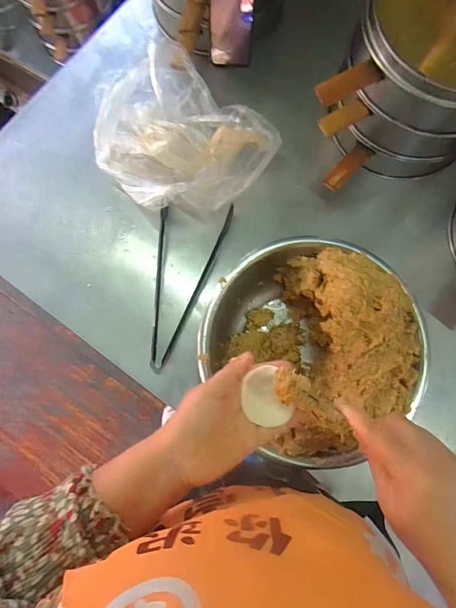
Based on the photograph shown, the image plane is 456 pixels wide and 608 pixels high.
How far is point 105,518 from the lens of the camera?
26.7 cm

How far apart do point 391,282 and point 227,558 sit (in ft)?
1.167

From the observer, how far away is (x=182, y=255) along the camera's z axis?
22.64 inches

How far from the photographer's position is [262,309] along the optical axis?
526 mm

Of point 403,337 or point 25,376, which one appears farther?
point 25,376

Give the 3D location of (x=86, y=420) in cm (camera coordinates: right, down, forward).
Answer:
(-52.7, 43.3, 129.6)

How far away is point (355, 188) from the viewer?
0.598 m

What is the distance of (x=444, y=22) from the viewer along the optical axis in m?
0.438

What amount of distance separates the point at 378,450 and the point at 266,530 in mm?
107

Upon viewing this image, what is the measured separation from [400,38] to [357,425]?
48.5 centimetres

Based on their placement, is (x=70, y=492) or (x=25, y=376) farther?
(x=25, y=376)

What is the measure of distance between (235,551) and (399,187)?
0.595 metres

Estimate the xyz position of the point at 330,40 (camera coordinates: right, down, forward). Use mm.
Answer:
(182, -468, 620)

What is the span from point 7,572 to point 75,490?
0.063 metres

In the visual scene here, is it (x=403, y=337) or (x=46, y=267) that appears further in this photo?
(x=46, y=267)

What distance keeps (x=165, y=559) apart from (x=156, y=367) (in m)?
0.336

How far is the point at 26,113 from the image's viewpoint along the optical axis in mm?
625

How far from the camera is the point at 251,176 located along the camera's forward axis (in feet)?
1.823

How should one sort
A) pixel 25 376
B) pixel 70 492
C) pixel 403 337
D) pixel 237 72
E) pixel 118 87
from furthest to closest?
1. pixel 25 376
2. pixel 237 72
3. pixel 118 87
4. pixel 403 337
5. pixel 70 492

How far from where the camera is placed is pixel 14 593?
24.3 centimetres

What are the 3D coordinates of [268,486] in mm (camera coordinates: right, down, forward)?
(41, 181, 348)

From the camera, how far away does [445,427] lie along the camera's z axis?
1.709ft

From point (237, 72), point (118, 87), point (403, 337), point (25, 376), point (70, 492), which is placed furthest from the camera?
point (25, 376)
